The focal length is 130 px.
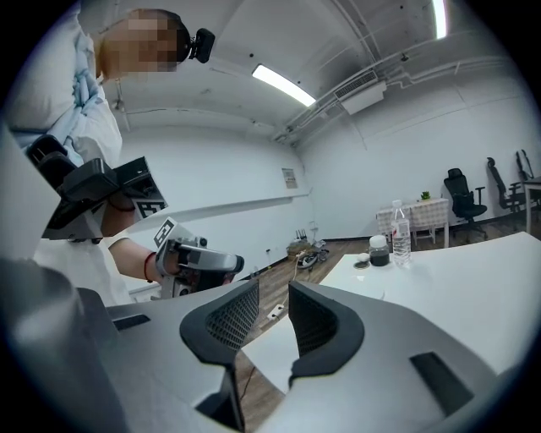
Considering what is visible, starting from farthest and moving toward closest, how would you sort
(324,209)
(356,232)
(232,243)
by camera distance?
(324,209) → (356,232) → (232,243)

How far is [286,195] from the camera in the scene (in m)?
2.93

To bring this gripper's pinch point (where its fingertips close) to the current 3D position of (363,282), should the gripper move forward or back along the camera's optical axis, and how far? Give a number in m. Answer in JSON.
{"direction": "forward", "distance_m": 0.223}

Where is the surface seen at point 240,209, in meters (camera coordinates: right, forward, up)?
(-0.571, 2.312, 0.135)

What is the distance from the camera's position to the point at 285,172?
119.12 inches

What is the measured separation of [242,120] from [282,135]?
3.675ft

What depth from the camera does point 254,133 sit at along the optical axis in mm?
2589

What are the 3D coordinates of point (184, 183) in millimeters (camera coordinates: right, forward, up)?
(-1341, 1722, 506)

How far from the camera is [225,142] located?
7.182ft

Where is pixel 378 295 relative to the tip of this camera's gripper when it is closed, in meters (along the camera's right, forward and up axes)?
(0.286, 0.137, -0.153)

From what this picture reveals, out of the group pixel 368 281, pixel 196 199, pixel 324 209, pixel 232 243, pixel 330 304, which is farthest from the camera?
pixel 324 209

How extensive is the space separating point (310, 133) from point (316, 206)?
203.5cm

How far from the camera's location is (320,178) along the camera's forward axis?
316.2 centimetres

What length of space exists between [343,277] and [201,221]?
6.699 feet

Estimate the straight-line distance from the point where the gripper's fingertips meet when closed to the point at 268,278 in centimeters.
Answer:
228.8

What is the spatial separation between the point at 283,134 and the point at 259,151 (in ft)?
2.60

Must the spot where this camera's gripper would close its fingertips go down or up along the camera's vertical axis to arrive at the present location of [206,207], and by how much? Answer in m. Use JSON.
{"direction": "up", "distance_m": 0.198}

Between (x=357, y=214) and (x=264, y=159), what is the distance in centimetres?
247.4

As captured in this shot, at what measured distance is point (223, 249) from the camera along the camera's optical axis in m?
2.05

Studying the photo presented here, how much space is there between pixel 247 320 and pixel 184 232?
0.21m

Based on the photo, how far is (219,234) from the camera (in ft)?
6.70

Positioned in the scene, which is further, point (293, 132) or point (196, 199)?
point (293, 132)

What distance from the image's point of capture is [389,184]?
1.99 m

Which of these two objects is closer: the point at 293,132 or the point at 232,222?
the point at 232,222

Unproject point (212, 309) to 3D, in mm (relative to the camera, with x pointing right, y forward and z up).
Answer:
(-33, 58, -51)

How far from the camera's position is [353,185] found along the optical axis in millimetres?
2581

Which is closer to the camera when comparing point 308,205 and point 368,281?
point 368,281
